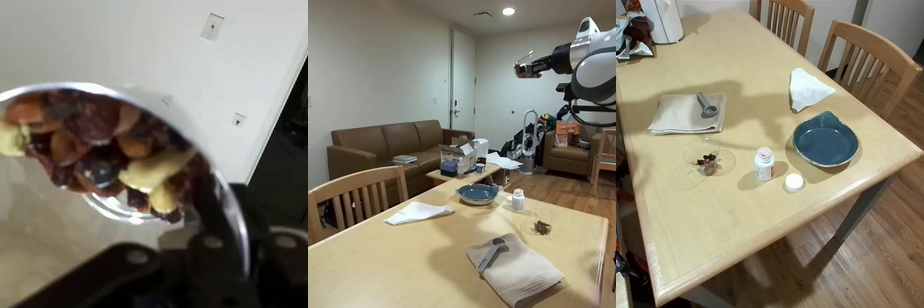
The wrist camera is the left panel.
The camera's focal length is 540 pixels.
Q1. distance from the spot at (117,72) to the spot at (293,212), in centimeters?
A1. 259.7 centimeters

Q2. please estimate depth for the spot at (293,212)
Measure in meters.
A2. 4.408 meters

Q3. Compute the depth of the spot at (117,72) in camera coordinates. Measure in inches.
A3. 90.5 inches

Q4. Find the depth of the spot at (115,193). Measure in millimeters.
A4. 175 millimeters

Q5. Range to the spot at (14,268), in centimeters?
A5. 18.9 centimeters

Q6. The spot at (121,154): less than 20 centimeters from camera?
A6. Yes

